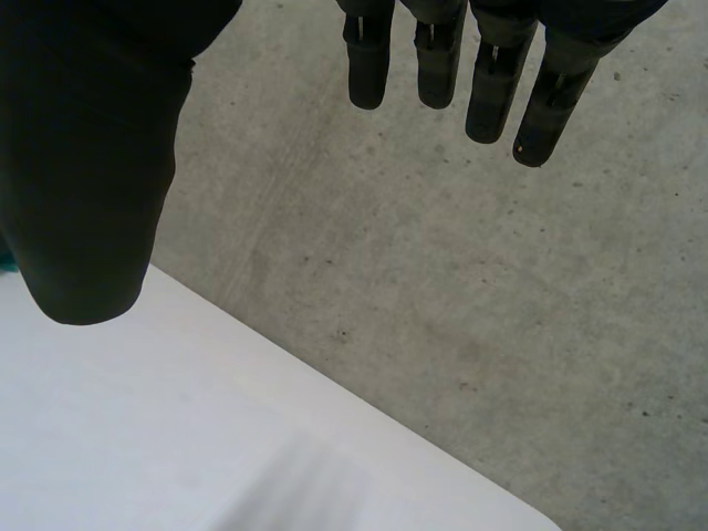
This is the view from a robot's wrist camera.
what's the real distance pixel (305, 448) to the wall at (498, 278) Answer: They're about 0.362 m apart.
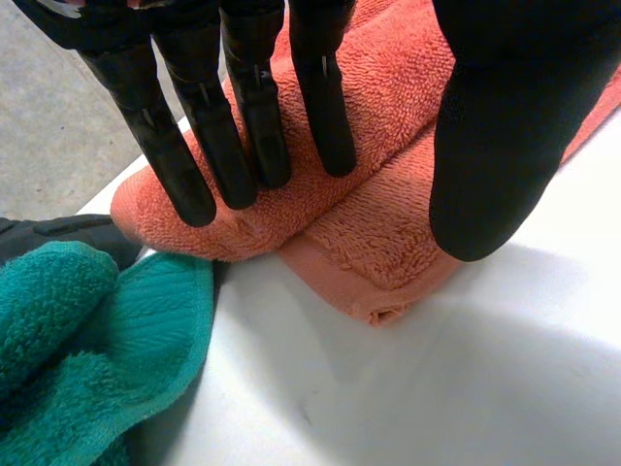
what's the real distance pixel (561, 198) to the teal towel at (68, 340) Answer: They're about 0.186 m apart.
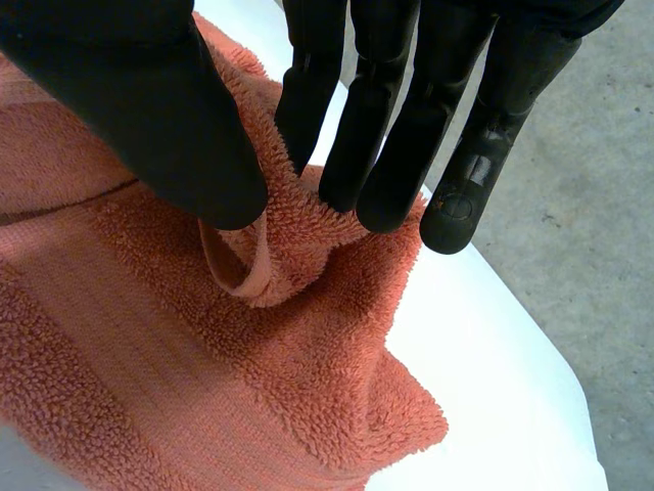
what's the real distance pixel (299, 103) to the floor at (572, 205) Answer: They're about 0.541 m apart.
